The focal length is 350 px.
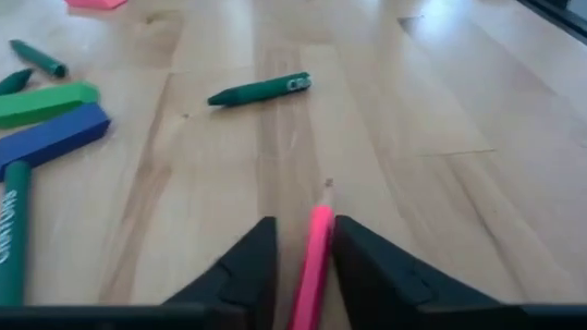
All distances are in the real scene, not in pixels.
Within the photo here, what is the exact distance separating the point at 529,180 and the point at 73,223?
180mm

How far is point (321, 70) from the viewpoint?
0.209m

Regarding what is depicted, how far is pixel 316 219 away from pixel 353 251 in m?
0.035

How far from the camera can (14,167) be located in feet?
0.457

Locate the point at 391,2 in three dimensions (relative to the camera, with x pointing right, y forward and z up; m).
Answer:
(0.077, 0.285, 0.128)

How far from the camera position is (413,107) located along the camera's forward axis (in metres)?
0.183

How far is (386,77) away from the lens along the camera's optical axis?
20.3 centimetres

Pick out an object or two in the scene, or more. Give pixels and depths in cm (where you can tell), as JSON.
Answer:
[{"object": "green eraser", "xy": [39, 104], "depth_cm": 16.8}, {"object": "blue eraser", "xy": [48, 141], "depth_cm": 14.8}, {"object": "green crayon", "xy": [260, 87], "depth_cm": 18.0}, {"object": "pink pencil", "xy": [306, 284]}]

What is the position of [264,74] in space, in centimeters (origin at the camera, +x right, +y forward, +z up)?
(-1.7, 20.5, 5.2)

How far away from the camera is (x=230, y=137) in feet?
0.539

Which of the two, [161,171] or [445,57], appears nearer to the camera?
[161,171]

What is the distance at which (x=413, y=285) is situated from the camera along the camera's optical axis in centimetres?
6.5

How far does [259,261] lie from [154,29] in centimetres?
23.2

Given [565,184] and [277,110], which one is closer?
[565,184]

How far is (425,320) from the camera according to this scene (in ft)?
0.185

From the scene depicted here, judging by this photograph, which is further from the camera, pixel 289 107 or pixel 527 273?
pixel 289 107

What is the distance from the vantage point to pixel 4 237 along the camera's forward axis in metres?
0.116

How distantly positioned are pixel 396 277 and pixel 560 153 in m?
0.135
